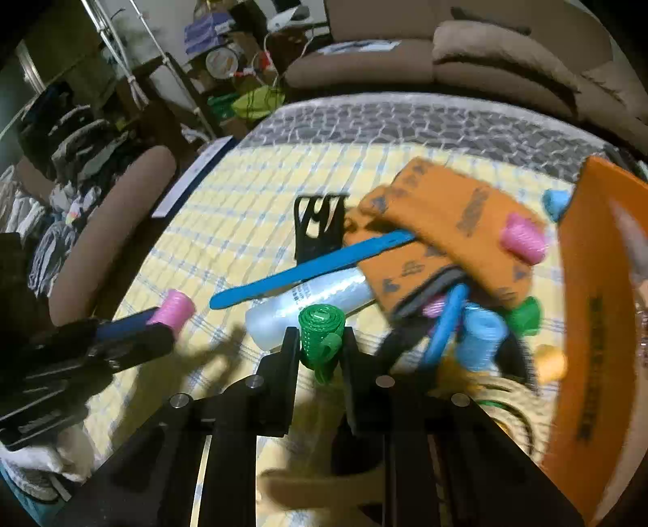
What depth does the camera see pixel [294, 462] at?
132 millimetres
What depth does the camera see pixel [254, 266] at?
234 millimetres
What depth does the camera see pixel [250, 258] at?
244 millimetres
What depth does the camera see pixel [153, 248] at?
321 millimetres
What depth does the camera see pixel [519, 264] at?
117 millimetres
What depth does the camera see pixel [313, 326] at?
108 millimetres
